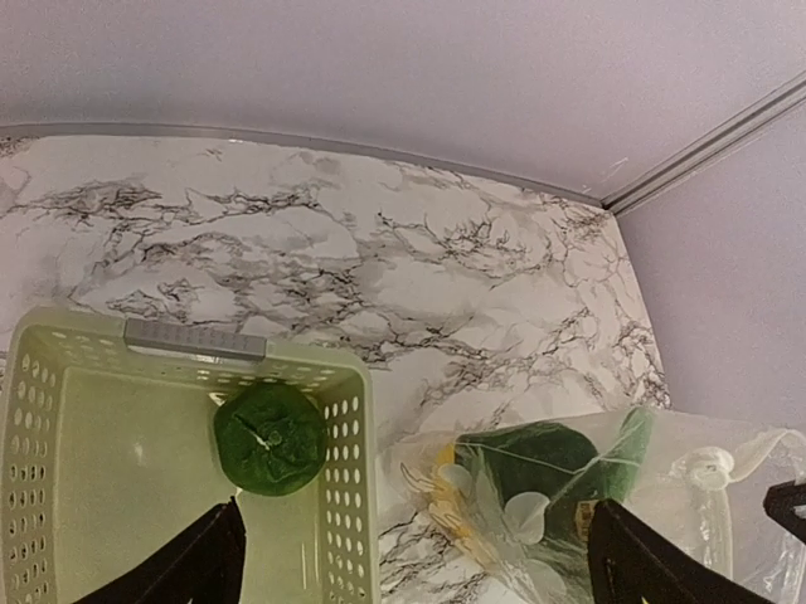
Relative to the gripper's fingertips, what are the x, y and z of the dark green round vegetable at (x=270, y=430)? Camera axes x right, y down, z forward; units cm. (-8.4, 1.8, 14.1)
